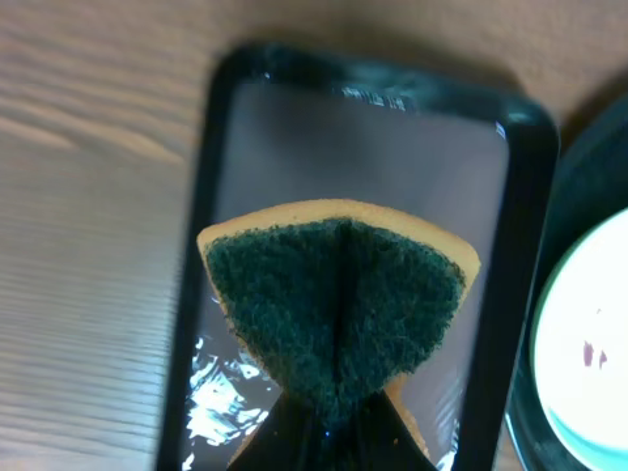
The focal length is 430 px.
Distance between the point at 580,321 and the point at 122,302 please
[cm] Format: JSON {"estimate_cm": 29.0}
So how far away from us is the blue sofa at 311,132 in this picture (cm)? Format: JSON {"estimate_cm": null}
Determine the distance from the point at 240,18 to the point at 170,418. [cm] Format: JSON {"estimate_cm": 23.2}
